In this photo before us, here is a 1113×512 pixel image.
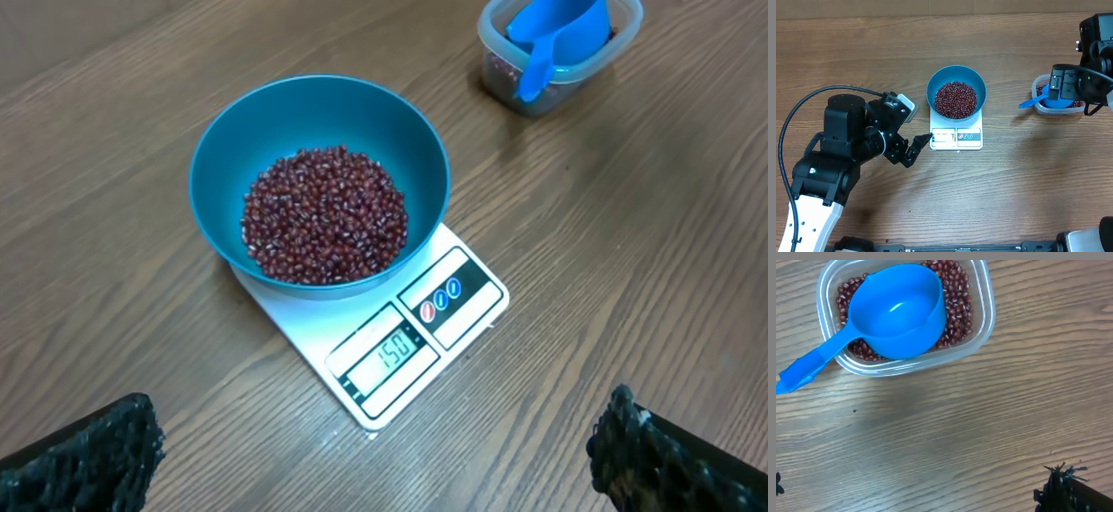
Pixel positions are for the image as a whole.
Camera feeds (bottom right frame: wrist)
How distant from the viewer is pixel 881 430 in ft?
1.096

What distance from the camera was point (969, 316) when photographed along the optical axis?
0.971ft

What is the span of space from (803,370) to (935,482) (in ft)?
0.699

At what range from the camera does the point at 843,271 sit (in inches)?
9.70

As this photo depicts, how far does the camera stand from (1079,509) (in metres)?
0.084

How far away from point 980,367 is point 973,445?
0.318 feet

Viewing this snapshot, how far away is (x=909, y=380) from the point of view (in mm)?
336

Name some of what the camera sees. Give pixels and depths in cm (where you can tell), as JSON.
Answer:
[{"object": "blue scoop", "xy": [897, 310], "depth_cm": 29.2}, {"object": "clear tub", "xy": [980, 279]}]

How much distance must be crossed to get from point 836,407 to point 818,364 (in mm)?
102

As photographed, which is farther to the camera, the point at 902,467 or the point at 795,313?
the point at 902,467

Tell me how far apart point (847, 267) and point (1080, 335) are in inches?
11.38

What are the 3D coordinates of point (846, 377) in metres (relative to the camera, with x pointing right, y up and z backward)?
(-0.114, 0.010, -0.319)

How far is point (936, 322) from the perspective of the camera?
0.802 feet

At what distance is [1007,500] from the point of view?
1.244 feet

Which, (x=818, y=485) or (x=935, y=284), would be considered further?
(x=818, y=485)

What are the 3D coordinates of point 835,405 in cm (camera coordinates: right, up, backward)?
(-12.7, -2.3, -31.9)

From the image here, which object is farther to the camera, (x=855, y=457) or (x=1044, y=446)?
(x=1044, y=446)

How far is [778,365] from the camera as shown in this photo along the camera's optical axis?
301 mm
